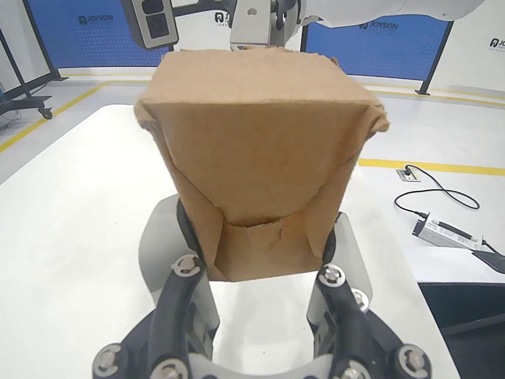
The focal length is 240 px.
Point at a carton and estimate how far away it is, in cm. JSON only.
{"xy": [258, 138], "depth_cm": 6.7}
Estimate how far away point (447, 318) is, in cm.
56.7
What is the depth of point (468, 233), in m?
1.181
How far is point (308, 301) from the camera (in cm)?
25.3
